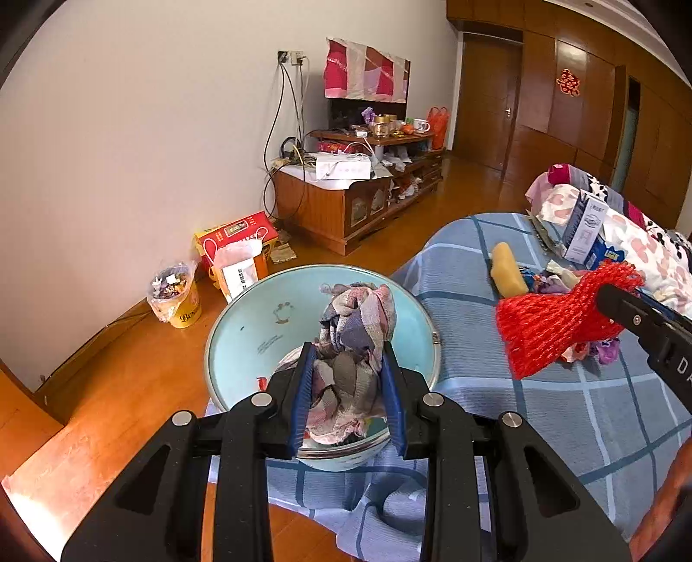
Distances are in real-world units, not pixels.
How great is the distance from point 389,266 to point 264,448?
1.30 m

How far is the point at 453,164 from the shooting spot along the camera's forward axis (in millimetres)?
3162

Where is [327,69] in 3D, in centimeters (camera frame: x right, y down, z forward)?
(-9.5, -107.3, 101.4)

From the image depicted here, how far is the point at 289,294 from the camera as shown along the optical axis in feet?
1.08

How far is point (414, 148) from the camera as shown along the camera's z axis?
1.74m

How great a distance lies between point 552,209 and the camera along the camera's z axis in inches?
39.73

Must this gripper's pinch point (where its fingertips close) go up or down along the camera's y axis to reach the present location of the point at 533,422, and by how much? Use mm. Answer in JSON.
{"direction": "down", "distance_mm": 79}

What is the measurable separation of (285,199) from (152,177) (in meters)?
0.72

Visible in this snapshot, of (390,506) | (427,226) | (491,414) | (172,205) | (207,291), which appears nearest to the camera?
(491,414)

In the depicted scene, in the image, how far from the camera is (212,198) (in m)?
1.11

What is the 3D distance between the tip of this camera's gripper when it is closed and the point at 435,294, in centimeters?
17.9

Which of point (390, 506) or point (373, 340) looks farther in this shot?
point (390, 506)

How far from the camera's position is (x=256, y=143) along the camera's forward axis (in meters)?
1.16

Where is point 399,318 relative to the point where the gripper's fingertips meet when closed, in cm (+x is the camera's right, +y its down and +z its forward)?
(5.9, 0.3, 16.2)

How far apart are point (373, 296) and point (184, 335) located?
1076 mm

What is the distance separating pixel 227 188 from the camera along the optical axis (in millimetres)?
1153

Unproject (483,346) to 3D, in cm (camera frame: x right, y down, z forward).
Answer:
(12.9, 5.8, 22.3)

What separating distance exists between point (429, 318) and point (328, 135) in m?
1.42

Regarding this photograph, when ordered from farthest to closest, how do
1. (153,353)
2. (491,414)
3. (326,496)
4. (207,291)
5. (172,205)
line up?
(207,291) → (172,205) → (153,353) → (326,496) → (491,414)

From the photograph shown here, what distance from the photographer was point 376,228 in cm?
154.9

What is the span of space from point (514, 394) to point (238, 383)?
275mm

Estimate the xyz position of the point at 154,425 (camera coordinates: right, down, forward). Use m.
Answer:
(-0.651, 0.479, 0.636)

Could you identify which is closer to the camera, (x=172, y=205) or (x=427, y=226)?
(x=172, y=205)

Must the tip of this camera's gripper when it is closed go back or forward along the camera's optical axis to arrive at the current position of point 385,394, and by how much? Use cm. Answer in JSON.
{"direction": "back", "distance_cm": 3.7}

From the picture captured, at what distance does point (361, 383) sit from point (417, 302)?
0.18 metres

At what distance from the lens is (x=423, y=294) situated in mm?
284
